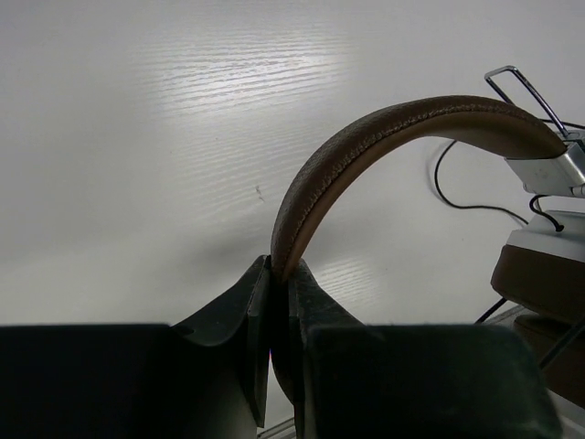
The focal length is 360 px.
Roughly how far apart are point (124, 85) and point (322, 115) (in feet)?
0.477

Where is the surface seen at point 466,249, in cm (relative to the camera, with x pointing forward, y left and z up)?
(35.6, -17.2, -2.5)

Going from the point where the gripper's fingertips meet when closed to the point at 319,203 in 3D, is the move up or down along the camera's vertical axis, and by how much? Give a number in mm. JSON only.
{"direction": "up", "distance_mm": 23}

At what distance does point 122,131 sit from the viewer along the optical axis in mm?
237

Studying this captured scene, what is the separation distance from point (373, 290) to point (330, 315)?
24.6cm

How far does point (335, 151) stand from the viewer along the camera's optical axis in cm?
12.8

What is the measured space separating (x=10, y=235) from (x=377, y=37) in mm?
309

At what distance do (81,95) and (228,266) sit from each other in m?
0.150

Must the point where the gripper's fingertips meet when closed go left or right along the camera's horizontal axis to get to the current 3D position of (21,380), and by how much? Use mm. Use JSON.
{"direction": "left", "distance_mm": 18}

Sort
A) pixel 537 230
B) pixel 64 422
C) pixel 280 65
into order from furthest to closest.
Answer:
pixel 280 65, pixel 537 230, pixel 64 422

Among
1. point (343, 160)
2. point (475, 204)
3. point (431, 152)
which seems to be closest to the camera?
point (343, 160)

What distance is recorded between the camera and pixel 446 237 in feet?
1.134

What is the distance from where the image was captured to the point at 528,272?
0.166 m

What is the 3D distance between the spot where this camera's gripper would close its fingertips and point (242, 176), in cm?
13.5

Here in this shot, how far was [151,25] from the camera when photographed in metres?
0.239

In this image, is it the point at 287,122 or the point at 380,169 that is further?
the point at 380,169

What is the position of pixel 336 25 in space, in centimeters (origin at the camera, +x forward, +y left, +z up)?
(28.8, -3.4, 16.2)

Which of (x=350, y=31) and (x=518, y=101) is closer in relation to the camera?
(x=350, y=31)

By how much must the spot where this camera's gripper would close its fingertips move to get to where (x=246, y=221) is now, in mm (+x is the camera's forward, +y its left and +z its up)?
(123, 31, 18)

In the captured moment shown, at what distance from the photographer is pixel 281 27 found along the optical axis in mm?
272

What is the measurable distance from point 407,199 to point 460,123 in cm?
20.7

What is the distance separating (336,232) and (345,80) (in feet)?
0.415

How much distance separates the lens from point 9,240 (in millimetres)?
218

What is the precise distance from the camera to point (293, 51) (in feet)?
0.907

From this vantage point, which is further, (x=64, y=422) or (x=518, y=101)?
(x=518, y=101)

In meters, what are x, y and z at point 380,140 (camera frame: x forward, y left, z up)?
(0.123, -0.029, 0.029)

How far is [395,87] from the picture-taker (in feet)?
1.024
